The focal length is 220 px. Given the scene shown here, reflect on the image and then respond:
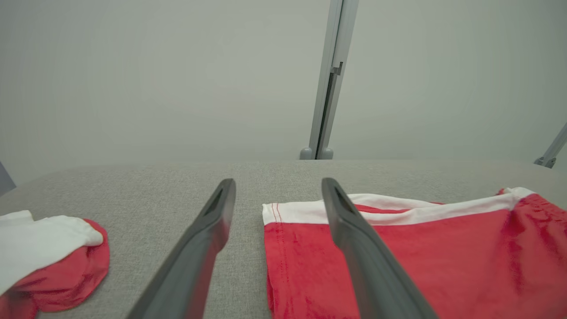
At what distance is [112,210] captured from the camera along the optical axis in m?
0.244

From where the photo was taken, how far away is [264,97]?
625 millimetres

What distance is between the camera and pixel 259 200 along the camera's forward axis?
27.4 cm

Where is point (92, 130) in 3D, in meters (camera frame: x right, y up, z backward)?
(-0.549, 0.114, -0.603)

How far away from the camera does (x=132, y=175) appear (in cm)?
32.0

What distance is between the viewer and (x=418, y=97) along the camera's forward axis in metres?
0.681

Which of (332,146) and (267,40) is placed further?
(332,146)

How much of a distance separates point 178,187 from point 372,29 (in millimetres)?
614

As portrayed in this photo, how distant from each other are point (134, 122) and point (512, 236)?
795 mm

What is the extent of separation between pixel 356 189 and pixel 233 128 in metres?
0.463

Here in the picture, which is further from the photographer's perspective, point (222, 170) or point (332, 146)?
point (332, 146)

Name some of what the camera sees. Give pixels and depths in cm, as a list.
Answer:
- grey metal post [330,88]: 65.2 cm
- pale wall [132,75]: 54.7 cm

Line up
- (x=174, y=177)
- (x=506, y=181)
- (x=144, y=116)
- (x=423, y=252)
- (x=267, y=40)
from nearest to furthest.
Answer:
(x=423, y=252) < (x=174, y=177) < (x=506, y=181) < (x=267, y=40) < (x=144, y=116)

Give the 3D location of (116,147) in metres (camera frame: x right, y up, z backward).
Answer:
(-0.505, 0.067, -0.640)

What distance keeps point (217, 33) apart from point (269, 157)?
376 mm

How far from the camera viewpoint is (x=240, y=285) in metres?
0.176

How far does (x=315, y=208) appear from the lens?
0.222m

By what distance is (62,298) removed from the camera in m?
0.144
